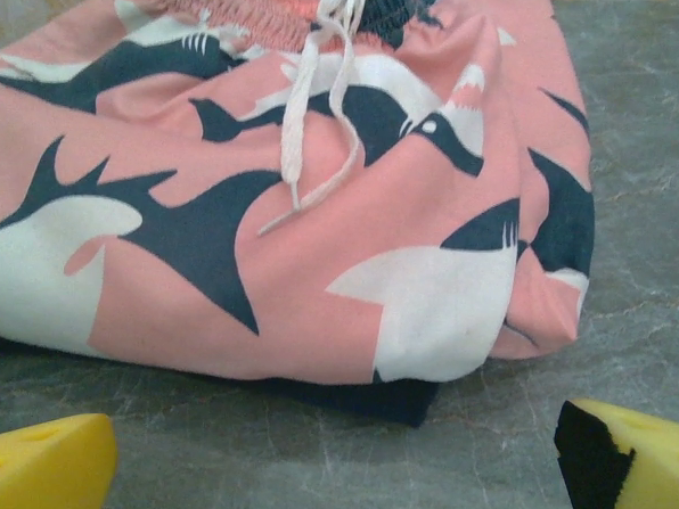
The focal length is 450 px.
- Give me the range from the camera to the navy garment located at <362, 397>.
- Maybe 159 millimeters.
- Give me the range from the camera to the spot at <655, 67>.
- Maybe 284 millimeters.
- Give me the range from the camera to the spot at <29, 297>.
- Maybe 129 millimeters.
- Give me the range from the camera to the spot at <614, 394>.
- Maybe 158 millimeters.
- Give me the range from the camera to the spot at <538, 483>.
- Maybe 142 millimeters.
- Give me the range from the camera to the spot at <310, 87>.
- Maybe 164 millimeters.
